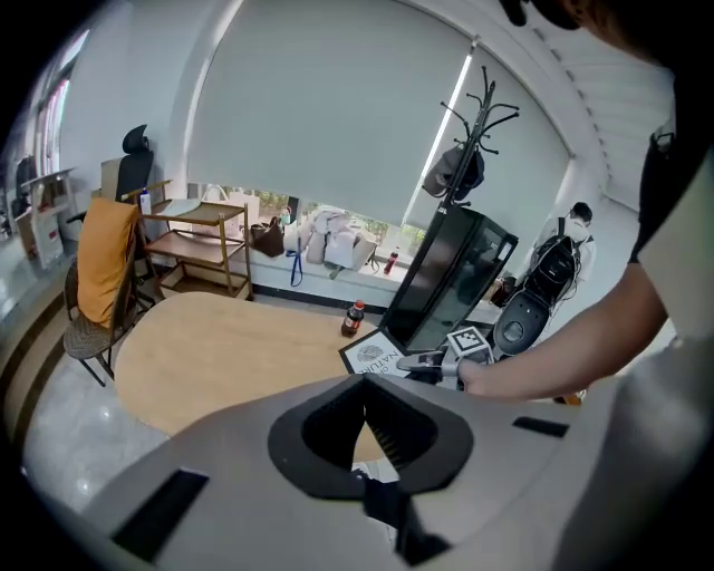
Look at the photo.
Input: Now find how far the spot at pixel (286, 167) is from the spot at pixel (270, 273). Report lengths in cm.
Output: 74.5 centimeters
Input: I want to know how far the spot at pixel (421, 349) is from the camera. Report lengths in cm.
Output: 122.0 centimeters
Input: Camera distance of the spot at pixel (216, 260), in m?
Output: 0.719 meters
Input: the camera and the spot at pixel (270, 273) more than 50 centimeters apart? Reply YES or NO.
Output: YES
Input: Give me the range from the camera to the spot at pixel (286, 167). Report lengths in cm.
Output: 93.4 centimeters
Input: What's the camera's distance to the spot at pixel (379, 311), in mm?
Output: 1484 millimeters
